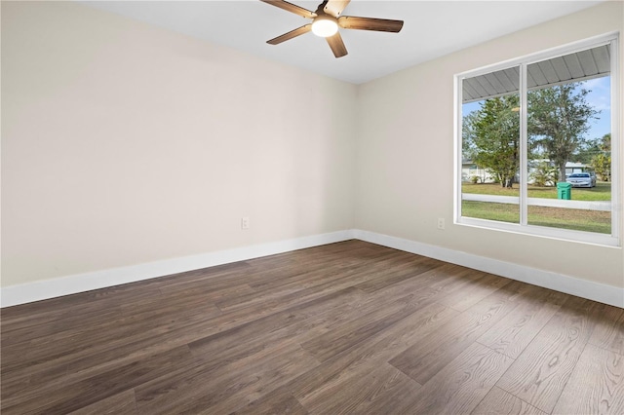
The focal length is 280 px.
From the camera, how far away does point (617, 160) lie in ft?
7.48

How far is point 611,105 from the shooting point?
2.37m

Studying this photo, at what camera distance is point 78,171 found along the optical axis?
2404 millimetres

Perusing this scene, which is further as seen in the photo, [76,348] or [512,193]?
[512,193]

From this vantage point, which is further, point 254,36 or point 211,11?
point 254,36

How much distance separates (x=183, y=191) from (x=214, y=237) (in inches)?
23.7

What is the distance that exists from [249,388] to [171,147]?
236cm

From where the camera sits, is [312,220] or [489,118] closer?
[489,118]

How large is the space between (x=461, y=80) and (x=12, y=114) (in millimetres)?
4264

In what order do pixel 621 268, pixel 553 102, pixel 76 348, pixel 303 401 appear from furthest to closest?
pixel 553 102
pixel 621 268
pixel 76 348
pixel 303 401

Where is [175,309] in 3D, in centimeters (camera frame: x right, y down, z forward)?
(-105, 78, 217)

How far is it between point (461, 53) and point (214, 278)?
11.9 feet

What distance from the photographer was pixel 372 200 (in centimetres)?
425

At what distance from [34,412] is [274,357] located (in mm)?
1061

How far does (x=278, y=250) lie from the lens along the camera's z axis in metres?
3.68

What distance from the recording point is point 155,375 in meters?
1.45

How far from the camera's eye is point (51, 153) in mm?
2291

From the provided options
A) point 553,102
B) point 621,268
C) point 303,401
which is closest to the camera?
point 303,401

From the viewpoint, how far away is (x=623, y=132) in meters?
2.22

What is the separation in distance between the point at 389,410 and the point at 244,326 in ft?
3.47

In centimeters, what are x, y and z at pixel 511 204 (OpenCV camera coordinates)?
(212, -4, 299)

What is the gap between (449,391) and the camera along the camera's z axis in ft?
4.41

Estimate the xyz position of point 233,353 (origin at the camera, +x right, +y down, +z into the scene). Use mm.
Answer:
(-456, 846, 1634)
